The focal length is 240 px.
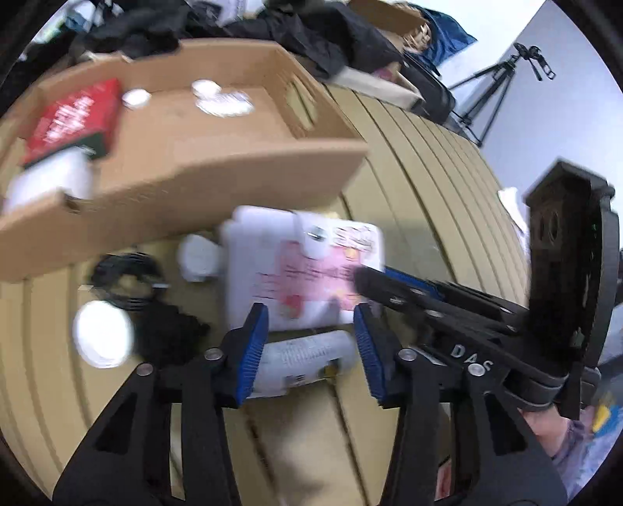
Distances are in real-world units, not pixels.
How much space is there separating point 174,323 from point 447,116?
24.88 inches

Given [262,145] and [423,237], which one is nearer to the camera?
[262,145]

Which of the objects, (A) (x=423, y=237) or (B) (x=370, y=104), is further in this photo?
(B) (x=370, y=104)

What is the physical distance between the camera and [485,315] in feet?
0.414

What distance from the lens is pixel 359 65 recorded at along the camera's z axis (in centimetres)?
34.7

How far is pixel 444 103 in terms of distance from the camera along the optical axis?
1.352ft

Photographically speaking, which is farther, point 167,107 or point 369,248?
point 167,107

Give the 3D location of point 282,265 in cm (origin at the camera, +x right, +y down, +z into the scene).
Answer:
(-1.6, 1.0, 14.5)

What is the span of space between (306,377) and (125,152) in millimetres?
235

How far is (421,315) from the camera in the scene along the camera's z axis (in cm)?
10.2

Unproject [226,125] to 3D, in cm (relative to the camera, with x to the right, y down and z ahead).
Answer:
(-8.5, -12.5, 21.2)

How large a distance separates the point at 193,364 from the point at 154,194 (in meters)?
0.090

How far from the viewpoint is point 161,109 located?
19.3cm

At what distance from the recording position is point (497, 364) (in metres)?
0.065

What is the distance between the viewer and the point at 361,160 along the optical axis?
161 millimetres

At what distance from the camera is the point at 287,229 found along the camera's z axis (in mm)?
149

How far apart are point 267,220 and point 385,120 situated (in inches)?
12.53

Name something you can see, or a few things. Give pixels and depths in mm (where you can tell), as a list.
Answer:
- tripod (487, 95): 685 mm
- tray (195, 175): 110 mm
- wallet (300, 273): 147 mm
- white lid (103, 341)
- red box (74, 117)
- black cable (125, 276)
